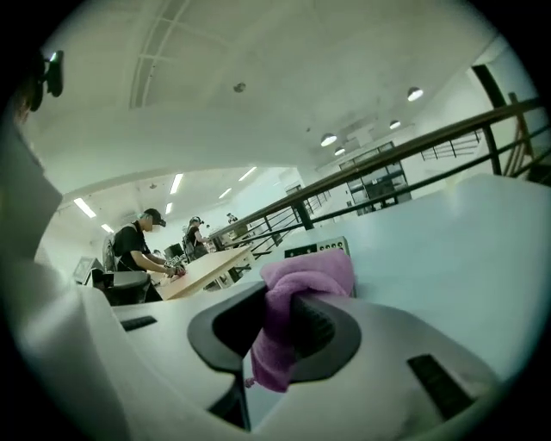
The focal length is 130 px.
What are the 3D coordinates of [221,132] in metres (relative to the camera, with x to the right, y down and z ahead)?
(-1.041, -1.648, 2.071)

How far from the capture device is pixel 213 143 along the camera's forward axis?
6.582ft

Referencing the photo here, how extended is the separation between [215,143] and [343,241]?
8.592 feet

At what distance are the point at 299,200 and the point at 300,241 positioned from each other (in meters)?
0.314

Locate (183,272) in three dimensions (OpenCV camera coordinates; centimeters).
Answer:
(-96.9, 54.7, 113.1)

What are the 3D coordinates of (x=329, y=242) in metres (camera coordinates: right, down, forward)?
(0.112, 0.048, 0.267)

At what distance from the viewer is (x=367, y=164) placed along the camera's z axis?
57.8cm

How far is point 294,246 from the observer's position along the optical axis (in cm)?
66.0

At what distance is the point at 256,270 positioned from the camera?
1.877 feet

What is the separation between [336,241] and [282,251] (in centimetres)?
44.1

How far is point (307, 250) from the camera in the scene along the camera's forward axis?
0.957 feet

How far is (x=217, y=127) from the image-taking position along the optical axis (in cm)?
197.6

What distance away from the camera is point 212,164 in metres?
2.058

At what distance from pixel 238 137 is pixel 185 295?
9.158ft

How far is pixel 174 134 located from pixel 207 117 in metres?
0.671

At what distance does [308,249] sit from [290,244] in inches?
17.40

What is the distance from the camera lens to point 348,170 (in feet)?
2.126

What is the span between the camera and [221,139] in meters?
2.122
